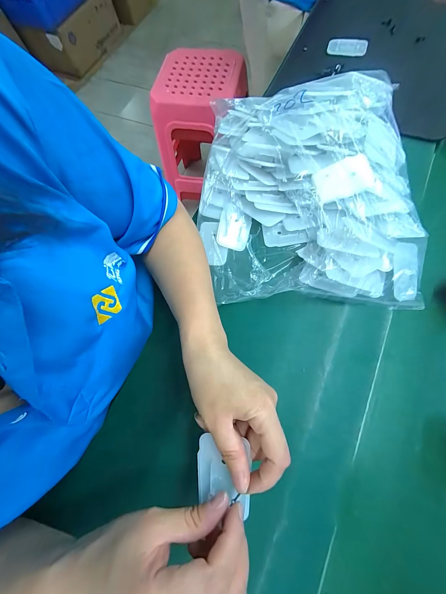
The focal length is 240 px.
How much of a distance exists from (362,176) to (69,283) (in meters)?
0.333

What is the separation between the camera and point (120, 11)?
1746mm

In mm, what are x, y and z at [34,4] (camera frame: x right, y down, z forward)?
(-1266, -1963, 1608)

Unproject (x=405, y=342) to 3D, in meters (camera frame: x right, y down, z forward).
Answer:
(0.224, 0.056, 0.293)

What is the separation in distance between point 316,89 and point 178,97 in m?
0.678

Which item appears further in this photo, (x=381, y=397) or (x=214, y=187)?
(x=214, y=187)

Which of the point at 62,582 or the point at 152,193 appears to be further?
the point at 152,193

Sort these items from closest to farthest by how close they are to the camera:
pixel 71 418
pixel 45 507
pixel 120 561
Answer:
pixel 120 561 → pixel 71 418 → pixel 45 507

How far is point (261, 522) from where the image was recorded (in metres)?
0.264

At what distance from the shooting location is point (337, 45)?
1.483ft

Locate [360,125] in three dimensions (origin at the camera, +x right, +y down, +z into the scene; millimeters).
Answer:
(173, -217, 303)

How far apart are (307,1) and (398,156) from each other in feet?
1.772

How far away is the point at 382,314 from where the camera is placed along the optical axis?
0.290 metres

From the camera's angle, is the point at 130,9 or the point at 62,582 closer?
the point at 62,582

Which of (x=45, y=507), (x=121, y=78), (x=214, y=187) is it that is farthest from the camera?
(x=121, y=78)

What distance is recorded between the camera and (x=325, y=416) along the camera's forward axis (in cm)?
26.3

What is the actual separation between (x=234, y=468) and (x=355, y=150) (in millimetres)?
376

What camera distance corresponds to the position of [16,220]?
0.446 ft

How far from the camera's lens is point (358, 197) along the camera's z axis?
0.970 feet

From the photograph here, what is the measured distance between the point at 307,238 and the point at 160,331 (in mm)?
239

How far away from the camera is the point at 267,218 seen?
0.338 m

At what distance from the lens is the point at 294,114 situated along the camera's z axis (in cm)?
31.0

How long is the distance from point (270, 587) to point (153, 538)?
0.156 meters
